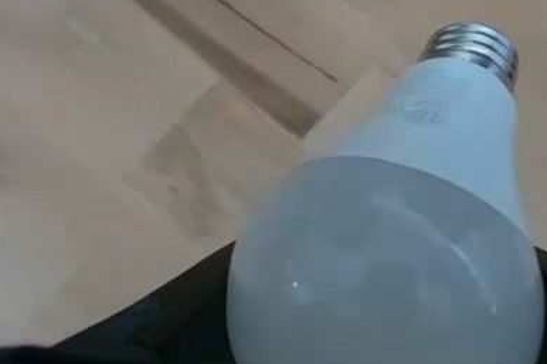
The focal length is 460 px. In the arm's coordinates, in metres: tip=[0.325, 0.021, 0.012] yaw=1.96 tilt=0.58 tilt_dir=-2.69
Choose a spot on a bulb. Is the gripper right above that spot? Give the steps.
Bulb: at (386, 302)
Where the gripper would land: (383, 253)
Gap right in the picture ≈ -0.002 m
Gap up in the picture ≈ -0.010 m
Picture right, in the arm's axes = (cos(yaw), sin(yaw)) = (cos(1.96), sin(1.96)) = (-0.379, 0.925)
Picture up, in the arm's axes = (-sin(yaw), cos(yaw)) = (-0.925, -0.379)
Move = gap right · picture right + gap up · picture up = -0.002 · (-0.379, 0.925) + (-0.010) · (-0.925, -0.379) = (0.010, 0.002) m
Target = tip + move = (0.325, 0.021) + (0.010, 0.002) = (0.335, 0.023) m
Distance to move = √(0.010² + 0.002²) = 0.010 m
Lined up (within 0.02 m)? 0.010 < 0.02, so yes
